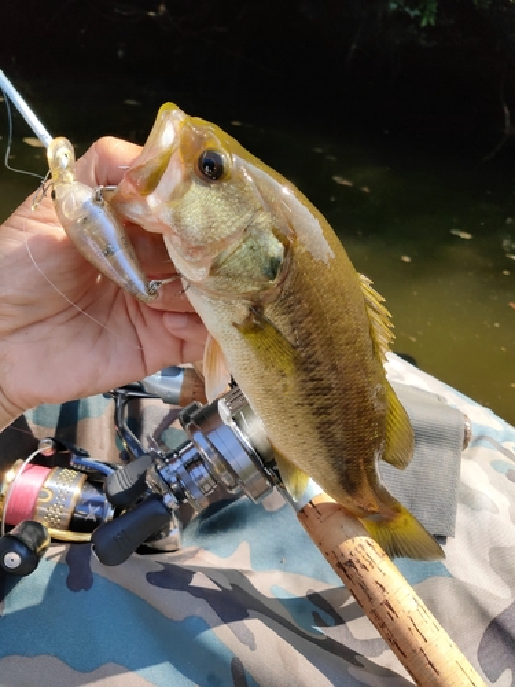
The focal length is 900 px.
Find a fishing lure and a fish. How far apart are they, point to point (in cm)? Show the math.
Fishing lure: at (95, 226), depth ~ 32.3 cm
Fish: at (280, 318), depth ~ 34.5 cm
Gap across the image ~ 7.5 cm
Depth gap = 34.5 - 32.3 = 2.2 cm
Straight-line distance = sqrt(gap across the image**2 + depth gap**2) = sqrt(7.5**2 + 2.2**2) = 7.8 cm
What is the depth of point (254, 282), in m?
0.34
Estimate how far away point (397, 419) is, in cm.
37.1
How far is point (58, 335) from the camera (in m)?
0.40
